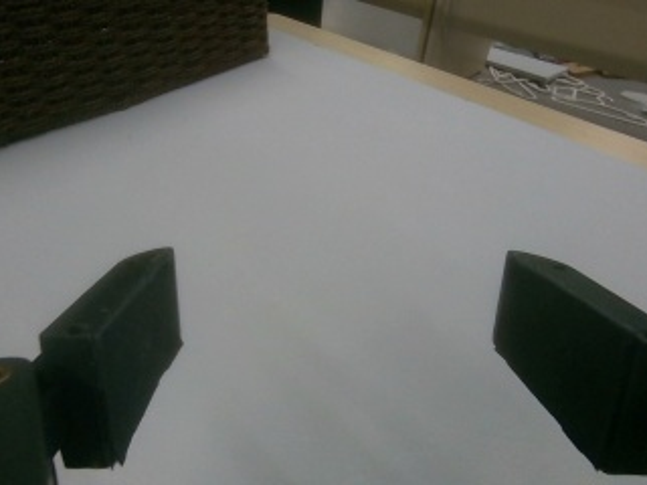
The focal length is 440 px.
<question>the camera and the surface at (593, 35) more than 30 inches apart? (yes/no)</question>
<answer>Yes</answer>
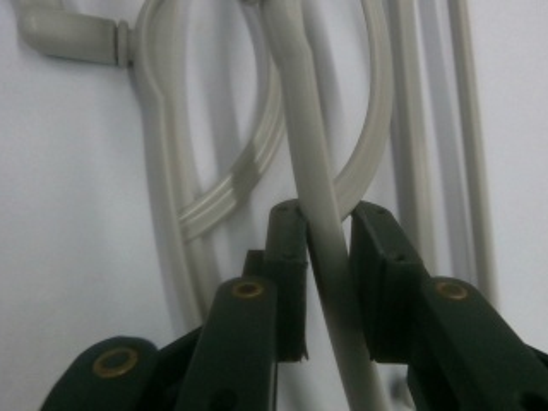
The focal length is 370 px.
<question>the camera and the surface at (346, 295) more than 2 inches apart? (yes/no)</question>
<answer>Yes</answer>
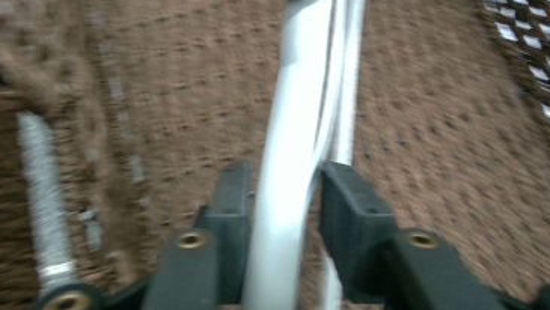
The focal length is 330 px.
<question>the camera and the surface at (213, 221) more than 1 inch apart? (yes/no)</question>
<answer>Yes</answer>
